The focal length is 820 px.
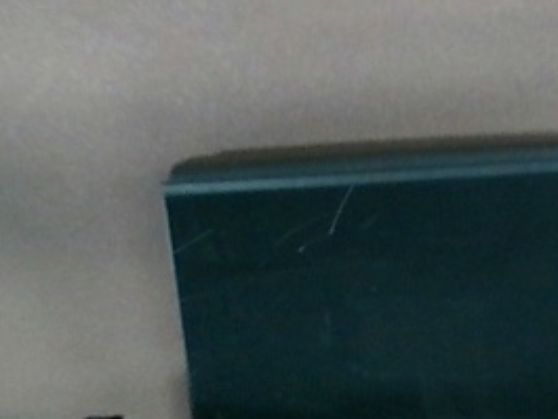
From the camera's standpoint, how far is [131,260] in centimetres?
16.3

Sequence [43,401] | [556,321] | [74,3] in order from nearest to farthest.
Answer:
[556,321]
[74,3]
[43,401]

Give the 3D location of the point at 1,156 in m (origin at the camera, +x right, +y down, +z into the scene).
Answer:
(-0.051, -0.010, 0.164)

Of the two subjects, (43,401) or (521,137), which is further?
(43,401)

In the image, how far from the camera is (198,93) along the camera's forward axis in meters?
0.151

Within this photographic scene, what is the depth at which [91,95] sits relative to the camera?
157 mm

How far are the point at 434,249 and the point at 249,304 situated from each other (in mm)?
32

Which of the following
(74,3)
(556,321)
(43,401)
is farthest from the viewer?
(43,401)

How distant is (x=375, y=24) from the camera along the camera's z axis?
13.9 centimetres

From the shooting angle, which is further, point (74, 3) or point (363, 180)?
point (74, 3)

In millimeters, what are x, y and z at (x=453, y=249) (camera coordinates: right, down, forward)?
(28, 6, 128)

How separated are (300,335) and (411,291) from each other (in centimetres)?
2.0

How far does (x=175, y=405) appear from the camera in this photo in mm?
168

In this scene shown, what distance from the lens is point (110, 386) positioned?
0.171m

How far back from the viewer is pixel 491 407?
0.437 feet

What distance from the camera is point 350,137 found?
0.146 metres

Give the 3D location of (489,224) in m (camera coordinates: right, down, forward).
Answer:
(0.033, 0.002, 0.125)

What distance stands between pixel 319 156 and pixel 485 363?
44 mm

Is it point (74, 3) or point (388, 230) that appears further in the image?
point (74, 3)

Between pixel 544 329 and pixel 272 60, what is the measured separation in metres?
0.066

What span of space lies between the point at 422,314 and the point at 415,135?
3.2 centimetres

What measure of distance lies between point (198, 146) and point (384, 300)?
1.81 inches

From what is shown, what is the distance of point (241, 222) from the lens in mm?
136
